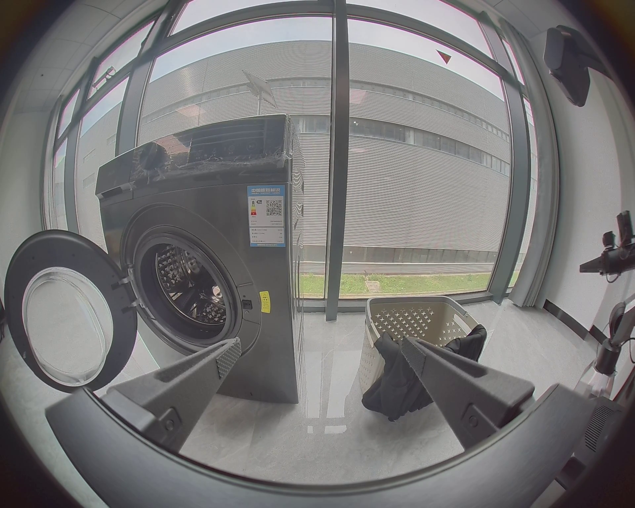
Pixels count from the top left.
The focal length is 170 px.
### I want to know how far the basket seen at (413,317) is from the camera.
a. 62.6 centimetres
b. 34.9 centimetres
a. 62.6 centimetres

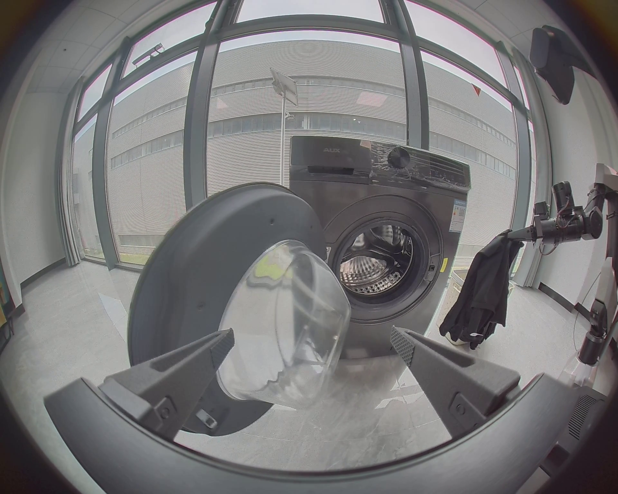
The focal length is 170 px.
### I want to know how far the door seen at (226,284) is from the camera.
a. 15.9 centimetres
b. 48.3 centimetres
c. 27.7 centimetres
a. 15.9 centimetres

